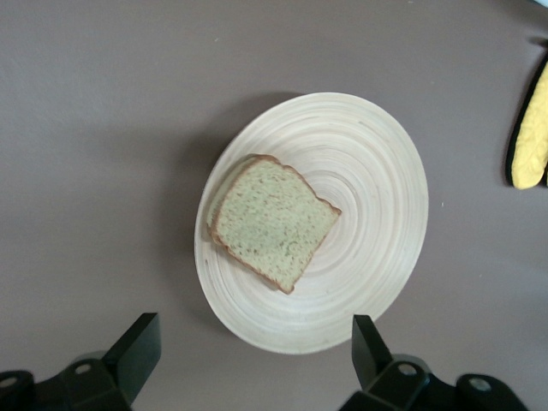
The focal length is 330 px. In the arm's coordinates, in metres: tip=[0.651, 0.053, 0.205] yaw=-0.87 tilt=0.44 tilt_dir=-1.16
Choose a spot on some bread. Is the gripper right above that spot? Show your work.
Bread: pixel (269, 218)
Going straight down, the gripper lands at: (185, 230)
Error right in the picture ≈ 0.080 m
Error up in the picture ≈ 0.013 m
Picture right, in the arm's axes = (cos(yaw), sin(yaw)) = (cos(-0.87), sin(-0.87)) = (0.645, -0.764)
Picture up, in the arm's axes = (-sin(yaw), cos(yaw)) = (0.764, 0.645)
Move = error right × picture right + error up × picture up = 0.080 × (0.645, -0.764) + 0.013 × (0.764, 0.645) = (0.062, -0.053) m
Goal = tip + move = (0.651, 0.053) + (0.062, -0.053) = (0.713, 0.000) m
Length of the move = √(0.062² + (-0.053)²) = 0.082 m
Lined up (within 0.02 m)? 0.082 ≥ 0.02, so no
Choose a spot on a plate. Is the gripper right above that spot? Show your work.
Plate: pixel (358, 158)
Going straight down, the gripper lands at: (185, 230)
Error right in the picture ≈ 0.208 m
Error up in the picture ≈ 0.068 m
Picture right, in the arm's axes = (cos(yaw), sin(yaw)) = (cos(-0.87), sin(-0.87)) = (0.645, -0.764)
Picture up, in the arm's axes = (-sin(yaw), cos(yaw)) = (0.764, 0.645)
Move = error right × picture right + error up × picture up = 0.208 × (0.645, -0.764) + 0.068 × (0.764, 0.645) = (0.186, -0.115) m
Goal = tip + move = (0.651, 0.053) + (0.186, -0.115) = (0.837, -0.062) m
Length of the move = √(0.186² + (-0.115)²) = 0.219 m
Lined up (within 0.02 m)? 0.219 ≥ 0.02, so no
